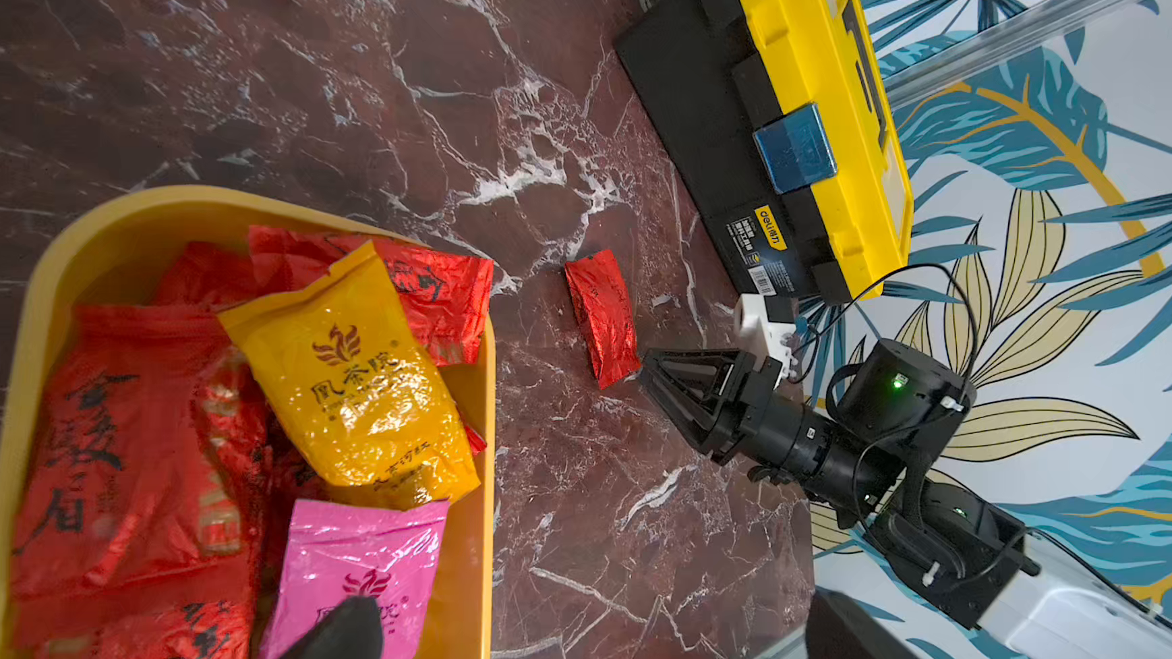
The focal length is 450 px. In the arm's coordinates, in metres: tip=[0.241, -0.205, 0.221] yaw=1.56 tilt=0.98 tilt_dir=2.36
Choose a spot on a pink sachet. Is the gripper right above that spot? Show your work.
Pink sachet: pixel (359, 562)
Where the gripper would land: (379, 537)
Offset right in the image: about -0.005 m
Offset up in the image: about -0.008 m
Image right, in the arm's axes = (cos(yaw), sin(yaw)) = (cos(1.56), sin(1.56)) = (0.011, 1.000)
Image up, in the arm's axes = (-sin(yaw), cos(yaw)) = (-1.000, 0.011)
Move = offset right * image right + offset up * image up = -0.005 * (0.011, 1.000) + (-0.008) * (-1.000, 0.011) = (0.008, -0.005) m
New position = tip + move = (0.241, -0.205) + (0.008, -0.005) = (0.249, -0.210) m
Distance to move = sqrt(0.008^2 + (-0.005)^2) = 0.009 m
Lined up (within 0.02 m)? 0.009 < 0.02, so yes
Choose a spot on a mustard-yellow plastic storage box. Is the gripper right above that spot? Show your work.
Mustard-yellow plastic storage box: pixel (121, 241)
Where the gripper would land: (379, 537)
Offset right in the image: about -0.080 m
Offset up in the image: about 0.101 m
Image right, in the arm's axes = (cos(yaw), sin(yaw)) = (cos(1.56), sin(1.56)) = (0.011, 1.000)
Image up, in the arm's axes = (-sin(yaw), cos(yaw)) = (-1.000, 0.011)
Move = offset right * image right + offset up * image up = -0.080 * (0.011, 1.000) + 0.101 * (-1.000, 0.011) = (-0.102, -0.079) m
New position = tip + move = (0.241, -0.205) + (-0.102, -0.079) = (0.139, -0.284) m
Distance to move = sqrt((-0.102)^2 + (-0.079)^2) = 0.129 m
Lined up (within 0.02 m)? 0.129 >= 0.02, so no
